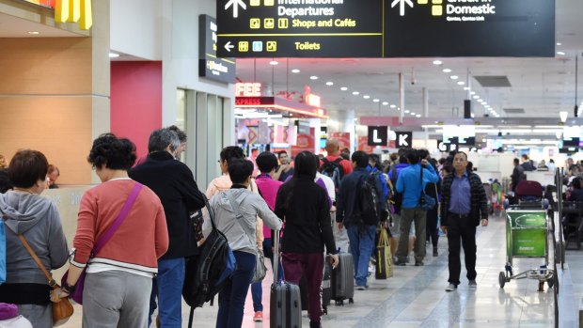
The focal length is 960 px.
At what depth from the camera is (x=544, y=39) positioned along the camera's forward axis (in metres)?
11.3

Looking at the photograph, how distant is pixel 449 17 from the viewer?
1152cm

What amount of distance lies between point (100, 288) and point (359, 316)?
4.84 m

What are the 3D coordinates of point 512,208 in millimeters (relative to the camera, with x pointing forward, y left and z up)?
(12695, -2929, -585)

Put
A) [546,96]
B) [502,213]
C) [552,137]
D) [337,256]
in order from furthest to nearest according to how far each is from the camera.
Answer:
[552,137] → [546,96] → [502,213] → [337,256]

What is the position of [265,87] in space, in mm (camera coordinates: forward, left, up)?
(33031, 890, 2621)

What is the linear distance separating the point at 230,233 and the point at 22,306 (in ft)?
7.89

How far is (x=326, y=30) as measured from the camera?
11680 millimetres

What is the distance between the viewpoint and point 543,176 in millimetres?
28172

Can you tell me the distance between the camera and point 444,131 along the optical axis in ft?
118

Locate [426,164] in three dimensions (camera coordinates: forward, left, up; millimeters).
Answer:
(13977, -1965, -14)

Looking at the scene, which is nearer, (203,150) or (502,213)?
(203,150)

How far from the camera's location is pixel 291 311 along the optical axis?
746 cm

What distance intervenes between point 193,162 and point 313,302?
6.94 metres

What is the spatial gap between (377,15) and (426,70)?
17050 millimetres

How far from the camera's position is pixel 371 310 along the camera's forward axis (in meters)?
9.80

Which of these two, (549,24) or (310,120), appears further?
(310,120)

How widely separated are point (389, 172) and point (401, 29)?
4657mm

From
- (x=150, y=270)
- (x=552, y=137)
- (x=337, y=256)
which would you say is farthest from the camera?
(x=552, y=137)

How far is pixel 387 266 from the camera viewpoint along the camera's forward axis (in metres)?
12.5

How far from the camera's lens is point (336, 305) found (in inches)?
396

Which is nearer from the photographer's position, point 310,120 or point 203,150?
point 203,150

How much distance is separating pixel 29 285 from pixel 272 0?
7.53 metres
